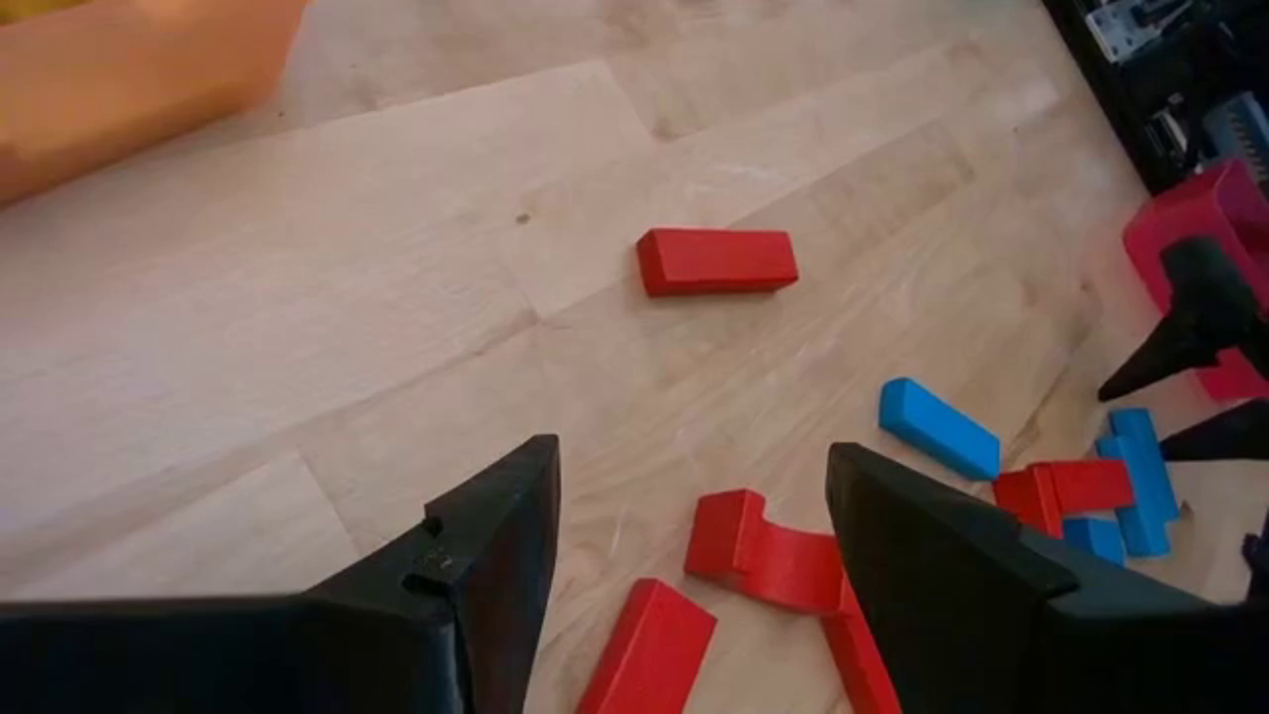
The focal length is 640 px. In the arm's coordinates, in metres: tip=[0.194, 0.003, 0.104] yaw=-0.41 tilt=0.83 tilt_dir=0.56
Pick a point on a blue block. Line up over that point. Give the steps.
Blue block: pixel (919, 417)
Going straight down, the gripper lands at: (475, 517)
Offset right in the picture ≈ 0.212 m
Offset up in the picture ≈ 0.054 m
Picture right, in the arm's axes = (cos(yaw), sin(yaw)) = (cos(-0.41), sin(-0.41)) = (0.917, -0.399)
Picture up, in the arm's axes = (-sin(yaw), cos(yaw)) = (0.399, 0.917)
Move = offset right * picture right + offset up * picture up = 0.212 * (0.917, -0.399) + 0.054 * (0.399, 0.917) = (0.216, -0.035) m
Goal = tip + move = (0.194, 0.003) + (0.216, -0.035) = (0.410, -0.032) m
Length of the move = sqrt(0.216^2 + (-0.035)^2) = 0.219 m
Lined up already (within 0.02 m)? 0.219 >= 0.02, so no
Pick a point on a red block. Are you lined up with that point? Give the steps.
Red block: pixel (698, 260)
Going straight down, the gripper lands at: (475, 517)
Offset right in the picture ≈ 0.082 m
Offset up in the picture ≈ 0.107 m
Picture right, in the arm's axes = (cos(yaw), sin(yaw)) = (cos(-0.41), sin(-0.41)) = (0.917, -0.399)
Picture up, in the arm's axes = (-sin(yaw), cos(yaw)) = (0.399, 0.917)
Move = offset right * picture right + offset up * picture up = 0.082 * (0.917, -0.399) + 0.107 * (0.399, 0.917) = (0.118, 0.065) m
Goal = tip + move = (0.194, 0.003) + (0.118, 0.065) = (0.312, 0.068) m
Length of the move = sqrt(0.118^2 + 0.065^2) = 0.135 m
Lined up (within 0.02 m)? 0.135 >= 0.02, so no
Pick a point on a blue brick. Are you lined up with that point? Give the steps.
Blue brick: pixel (1091, 534)
Going straight down, the gripper lands at: (475, 517)
Offset right in the picture ≈ 0.323 m
Offset up in the picture ≈ -0.001 m
Picture right, in the arm's axes = (cos(yaw), sin(yaw)) = (cos(-0.41), sin(-0.41)) = (0.917, -0.399)
Picture up, in the arm's axes = (-sin(yaw), cos(yaw)) = (0.399, 0.917)
Move = offset right * picture right + offset up * picture up = 0.323 * (0.917, -0.399) + (-0.001) * (0.399, 0.917) = (0.296, -0.130) m
Goal = tip + move = (0.194, 0.003) + (0.296, -0.130) = (0.490, -0.127) m
Length of the move = sqrt(0.296^2 + (-0.130)^2) = 0.323 m
Lined up (within 0.02 m)? 0.323 >= 0.02, so no
